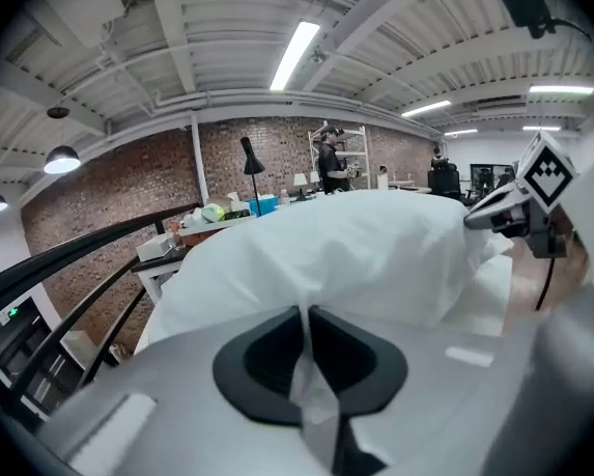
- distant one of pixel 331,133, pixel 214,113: pixel 214,113
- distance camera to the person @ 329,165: 1.68 metres
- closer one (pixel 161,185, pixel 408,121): pixel 161,185
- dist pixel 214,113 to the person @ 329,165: 2.31 metres
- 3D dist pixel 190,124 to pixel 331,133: 2.40 metres
